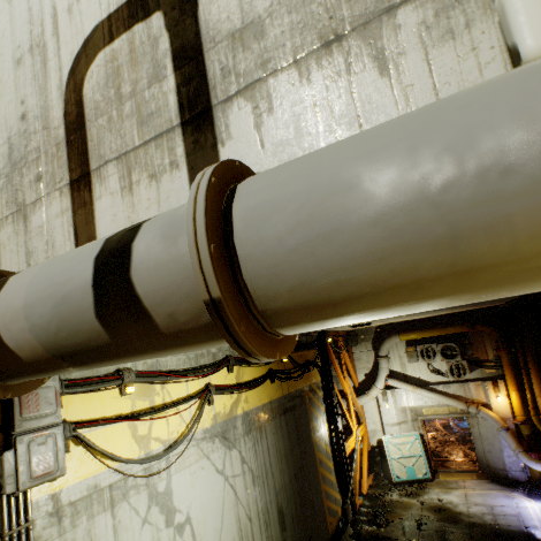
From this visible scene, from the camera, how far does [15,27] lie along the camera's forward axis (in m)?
2.64

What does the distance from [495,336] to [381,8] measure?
17.7 metres

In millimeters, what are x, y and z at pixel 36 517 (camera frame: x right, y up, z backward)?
(-2500, -2638, -3495)

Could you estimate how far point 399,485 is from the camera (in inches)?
632

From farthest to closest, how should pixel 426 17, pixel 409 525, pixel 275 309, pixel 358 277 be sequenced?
pixel 409 525, pixel 426 17, pixel 275 309, pixel 358 277

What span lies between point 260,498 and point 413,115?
8588mm

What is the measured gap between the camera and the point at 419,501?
1432 centimetres

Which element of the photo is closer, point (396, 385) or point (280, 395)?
point (280, 395)

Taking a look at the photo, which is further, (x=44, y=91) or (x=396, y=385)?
(x=396, y=385)

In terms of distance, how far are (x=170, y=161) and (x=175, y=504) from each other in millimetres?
5535

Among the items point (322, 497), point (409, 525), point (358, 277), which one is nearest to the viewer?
point (358, 277)

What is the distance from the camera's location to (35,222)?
89.8 inches

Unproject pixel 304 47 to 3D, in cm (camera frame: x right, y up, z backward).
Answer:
(13, 92, -165)

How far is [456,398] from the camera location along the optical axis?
16457 millimetres

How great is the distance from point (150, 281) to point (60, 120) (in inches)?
72.0

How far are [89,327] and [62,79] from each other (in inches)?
75.7

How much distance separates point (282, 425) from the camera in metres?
9.48

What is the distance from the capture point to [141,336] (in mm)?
1150

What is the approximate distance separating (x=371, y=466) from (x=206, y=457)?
1415 centimetres

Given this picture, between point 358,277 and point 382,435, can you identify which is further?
point 382,435

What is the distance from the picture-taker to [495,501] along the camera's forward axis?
1365cm

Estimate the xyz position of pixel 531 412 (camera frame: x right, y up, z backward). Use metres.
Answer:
(10.07, -5.62, -14.84)

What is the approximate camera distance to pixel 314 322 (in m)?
1.02
